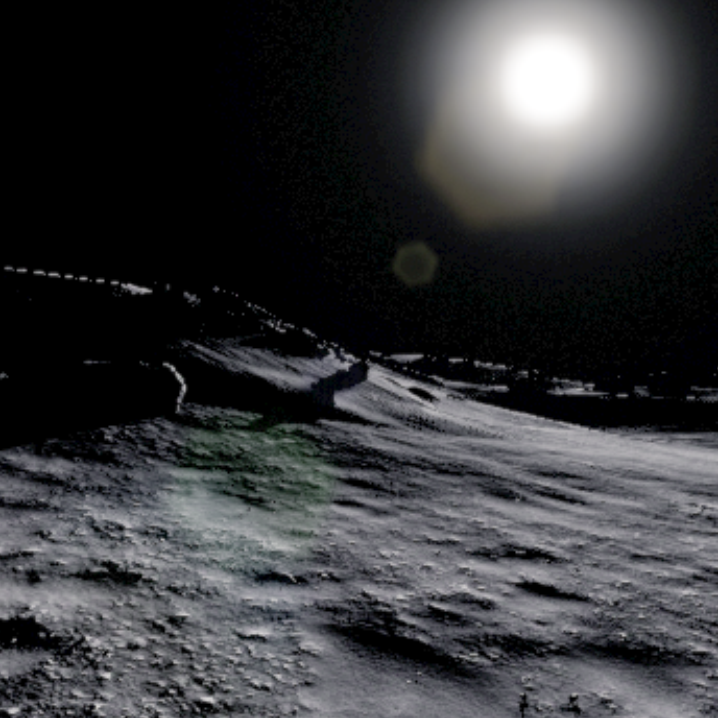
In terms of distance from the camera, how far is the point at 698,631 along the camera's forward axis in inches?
213

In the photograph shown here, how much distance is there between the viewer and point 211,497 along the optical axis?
8.29 metres

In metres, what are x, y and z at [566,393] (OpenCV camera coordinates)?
(10.12, 1.74, 32.28)

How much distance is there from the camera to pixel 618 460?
50.6 feet

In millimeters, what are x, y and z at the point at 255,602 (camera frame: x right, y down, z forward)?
(-765, 1828, 5169)

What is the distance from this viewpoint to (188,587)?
5327 millimetres

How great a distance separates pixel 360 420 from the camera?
16269 mm

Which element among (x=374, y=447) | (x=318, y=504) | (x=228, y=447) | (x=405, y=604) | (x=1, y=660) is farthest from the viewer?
(x=374, y=447)

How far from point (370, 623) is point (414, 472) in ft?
19.3

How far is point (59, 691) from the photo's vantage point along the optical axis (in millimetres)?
3770

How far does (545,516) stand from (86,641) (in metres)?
6.27

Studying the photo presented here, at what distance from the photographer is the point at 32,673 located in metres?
3.93

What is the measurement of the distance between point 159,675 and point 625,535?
243 inches

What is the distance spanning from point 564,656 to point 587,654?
0.65ft

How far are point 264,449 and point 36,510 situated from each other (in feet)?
14.4

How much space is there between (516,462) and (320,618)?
9192mm

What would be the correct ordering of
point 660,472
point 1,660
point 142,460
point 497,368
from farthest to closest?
1. point 497,368
2. point 660,472
3. point 142,460
4. point 1,660

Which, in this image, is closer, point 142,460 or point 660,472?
point 142,460

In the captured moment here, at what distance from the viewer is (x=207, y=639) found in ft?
14.8

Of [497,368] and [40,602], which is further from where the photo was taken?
[497,368]

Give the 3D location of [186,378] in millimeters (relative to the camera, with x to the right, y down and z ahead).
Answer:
(-3950, 482, 15626)

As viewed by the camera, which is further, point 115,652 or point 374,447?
point 374,447

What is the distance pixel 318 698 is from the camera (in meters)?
3.93
